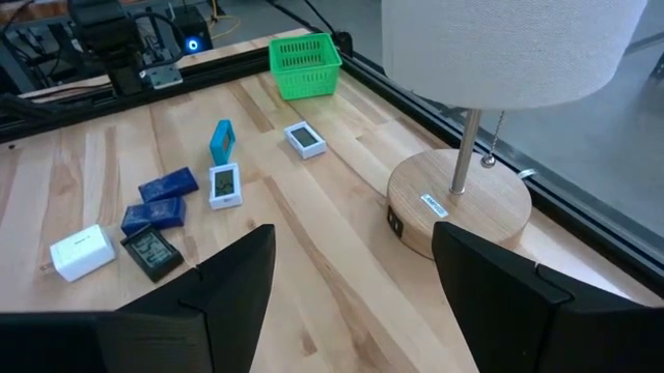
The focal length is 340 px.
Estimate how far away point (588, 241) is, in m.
0.323
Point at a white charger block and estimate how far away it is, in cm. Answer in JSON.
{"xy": [81, 253], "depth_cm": 32.2}
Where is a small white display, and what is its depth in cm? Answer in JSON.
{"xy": [305, 140], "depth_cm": 45.7}
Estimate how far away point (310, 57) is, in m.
0.647
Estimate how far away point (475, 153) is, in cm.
37.9
